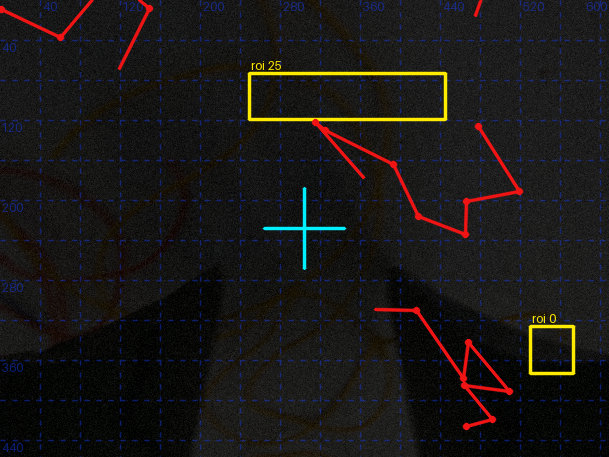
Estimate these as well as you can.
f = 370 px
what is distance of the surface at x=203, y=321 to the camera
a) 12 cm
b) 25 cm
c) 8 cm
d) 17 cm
a
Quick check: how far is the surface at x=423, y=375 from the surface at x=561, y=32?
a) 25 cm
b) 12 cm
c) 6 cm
b
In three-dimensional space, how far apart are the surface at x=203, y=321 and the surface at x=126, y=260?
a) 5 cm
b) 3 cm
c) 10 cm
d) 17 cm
a
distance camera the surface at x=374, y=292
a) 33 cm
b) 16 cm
b
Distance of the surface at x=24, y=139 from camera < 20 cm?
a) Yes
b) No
a
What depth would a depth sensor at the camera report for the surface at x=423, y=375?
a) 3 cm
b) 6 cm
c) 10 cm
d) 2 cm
c
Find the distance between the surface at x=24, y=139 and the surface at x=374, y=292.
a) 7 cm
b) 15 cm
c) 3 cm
b
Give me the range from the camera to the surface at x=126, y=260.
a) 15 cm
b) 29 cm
a
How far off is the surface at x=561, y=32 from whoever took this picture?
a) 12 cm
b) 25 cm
a
